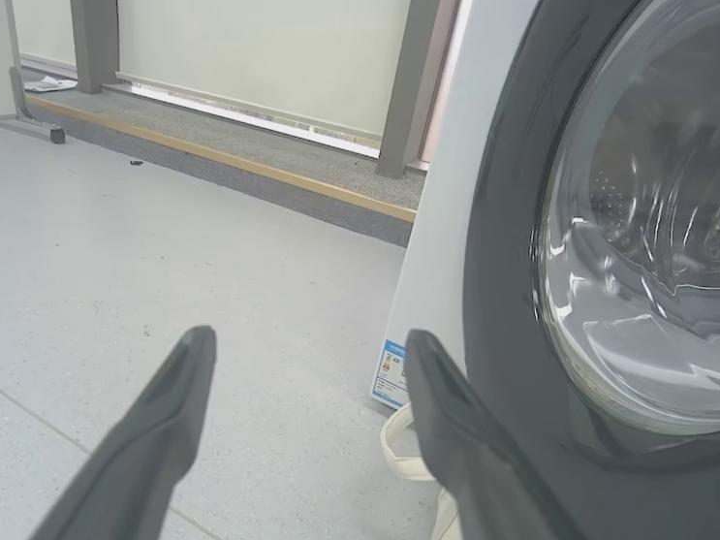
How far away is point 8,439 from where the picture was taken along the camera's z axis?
23.55 inches

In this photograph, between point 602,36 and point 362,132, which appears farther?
point 362,132

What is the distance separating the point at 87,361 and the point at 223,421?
0.864 feet

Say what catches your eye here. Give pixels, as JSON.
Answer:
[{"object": "blue label", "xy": [392, 374]}]

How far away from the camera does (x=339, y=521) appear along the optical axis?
599 millimetres

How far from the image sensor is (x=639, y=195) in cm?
53.0

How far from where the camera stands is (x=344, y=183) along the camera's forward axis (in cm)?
147.5

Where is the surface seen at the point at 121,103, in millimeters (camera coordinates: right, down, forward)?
(-969, -677, 1900)

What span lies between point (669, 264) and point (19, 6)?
8.427 ft

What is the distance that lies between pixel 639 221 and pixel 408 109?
0.989m

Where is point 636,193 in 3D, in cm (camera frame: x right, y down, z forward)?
(28.9, -8.0, 53.0)

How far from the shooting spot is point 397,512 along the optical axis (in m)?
0.628

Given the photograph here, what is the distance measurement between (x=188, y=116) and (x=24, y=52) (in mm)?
953

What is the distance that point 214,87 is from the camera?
72.94 inches

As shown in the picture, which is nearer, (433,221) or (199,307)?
(433,221)

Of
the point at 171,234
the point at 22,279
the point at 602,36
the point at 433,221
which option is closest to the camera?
the point at 602,36

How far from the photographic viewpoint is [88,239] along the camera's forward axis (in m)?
1.122

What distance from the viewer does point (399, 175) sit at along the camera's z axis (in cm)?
152.6
